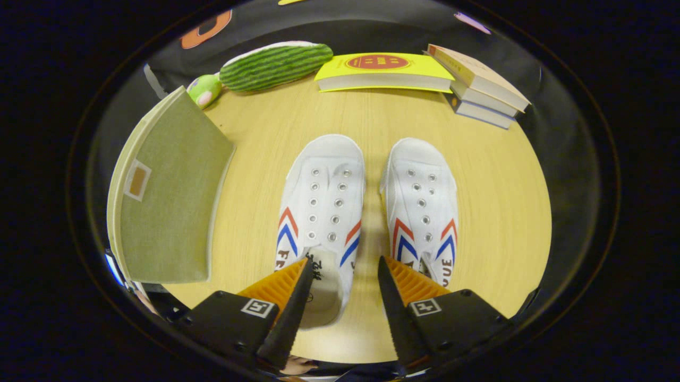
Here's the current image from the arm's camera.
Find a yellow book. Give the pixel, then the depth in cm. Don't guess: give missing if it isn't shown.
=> column 383, row 71, 24.2 cm
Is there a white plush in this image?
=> No.
